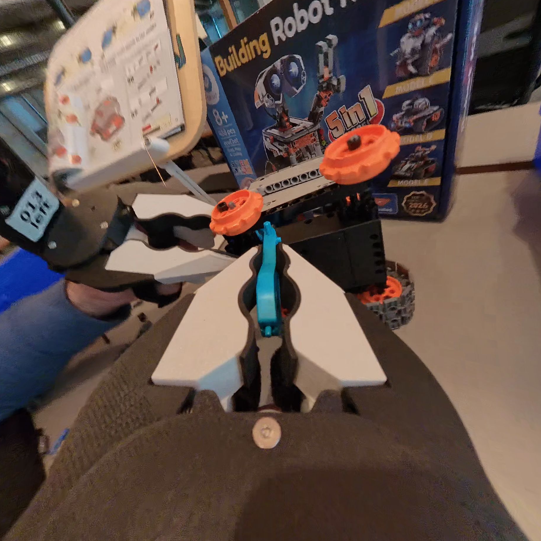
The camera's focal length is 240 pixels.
Question: I want to know how far the treaded orange wheel at <388, 295> is from the camera.
[a] 8 cm
[b] 18 cm
Answer: [b] 18 cm

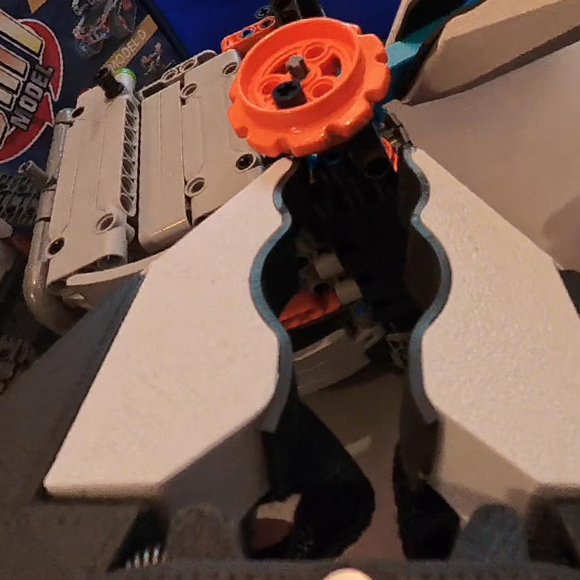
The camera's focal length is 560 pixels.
Question: I want to know how far the spot at pixel <223, 482> is from the camera.
[a] 12 cm
[b] 7 cm
Answer: [b] 7 cm

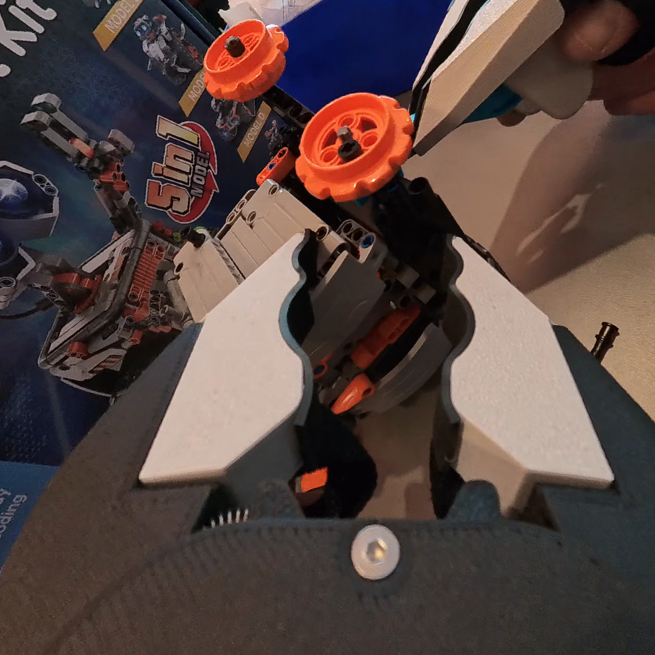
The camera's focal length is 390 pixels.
Question: I want to know how far the grey-and-black brick model at <357, 284> is from the camera.
[a] 13 cm
[b] 8 cm
Answer: [a] 13 cm

